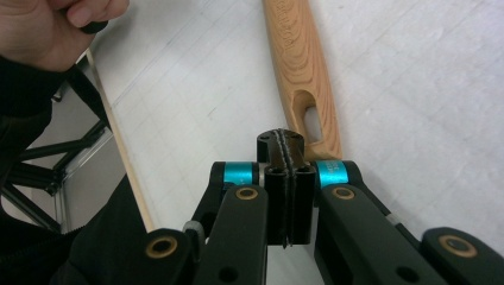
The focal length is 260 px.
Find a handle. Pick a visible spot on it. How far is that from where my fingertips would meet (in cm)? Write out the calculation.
Where the fingertips would meet: pixel (272, 157), depth ≈ 11.2 cm
Handle: pixel (301, 65), depth ≈ 11.6 cm
Forward = object depth − fingertip depth = 11.6 − 11.2 = 0.4 cm
Right of the fingertips ≈ 1.3 cm
Down from the fingertips ≈ -4.1 cm
Straight-line distance = √(forward² + right² + down²) = √(0.4² + 1.3² + (-4.1)²) = 4.3 cm
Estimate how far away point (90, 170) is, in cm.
119.3
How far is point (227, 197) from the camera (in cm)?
6.6
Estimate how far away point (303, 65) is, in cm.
11.5
